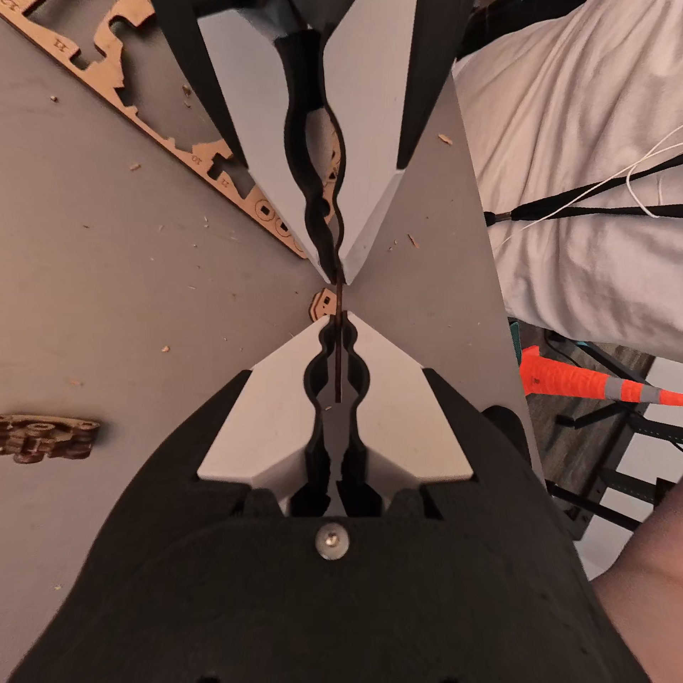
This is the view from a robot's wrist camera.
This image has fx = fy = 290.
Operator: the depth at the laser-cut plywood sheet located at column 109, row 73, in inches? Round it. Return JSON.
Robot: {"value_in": 4}
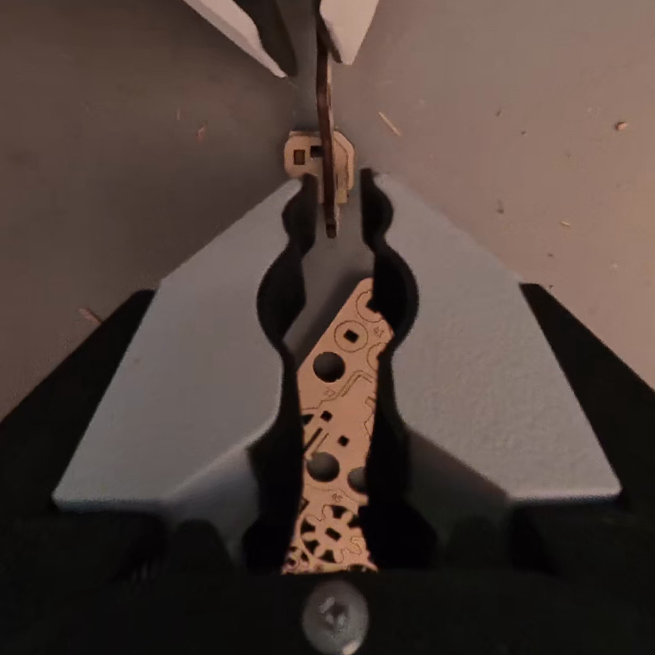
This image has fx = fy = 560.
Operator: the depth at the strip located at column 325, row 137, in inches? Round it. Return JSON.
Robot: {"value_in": 6}
